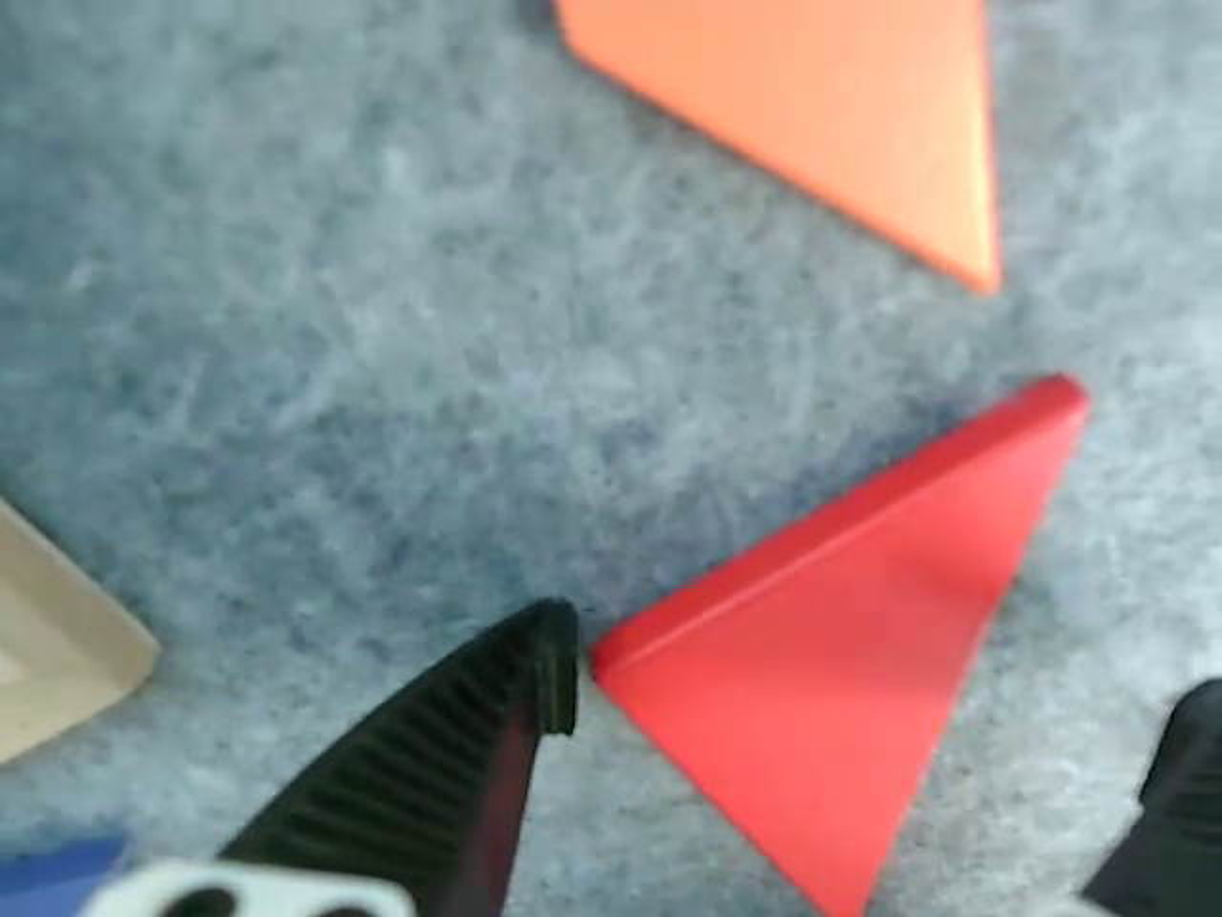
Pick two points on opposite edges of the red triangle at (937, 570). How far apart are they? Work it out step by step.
Actual span ~ 7.1 cm
Opposite edges: (710, 798), (1081, 427)
Apparent span = sqrt((1081 - 710)**2 + (798 - 427)**2) = 525 px
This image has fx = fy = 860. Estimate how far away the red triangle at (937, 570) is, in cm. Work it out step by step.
Depth = focal length * actual span / apparent span = 860 * 7.1 / 525 = 11.6 cm
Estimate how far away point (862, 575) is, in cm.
10.7
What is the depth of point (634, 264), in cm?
9.4
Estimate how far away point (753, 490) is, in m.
0.11
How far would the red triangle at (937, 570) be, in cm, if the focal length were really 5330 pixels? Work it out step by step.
Depth = focal length * actual span / apparent span = 5330 * 7.1 / 525 = 72.1 cm
